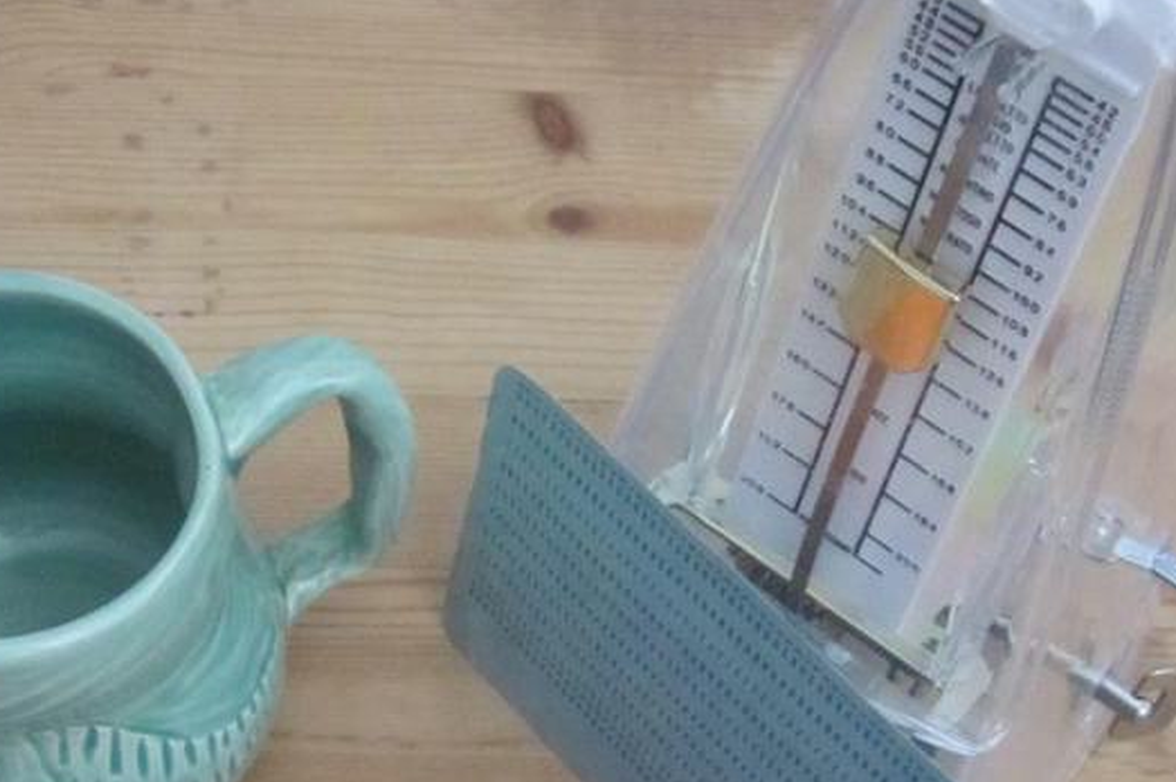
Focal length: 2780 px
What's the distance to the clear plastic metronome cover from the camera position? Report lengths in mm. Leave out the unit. 494
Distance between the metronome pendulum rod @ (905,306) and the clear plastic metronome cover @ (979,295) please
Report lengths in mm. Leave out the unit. 15
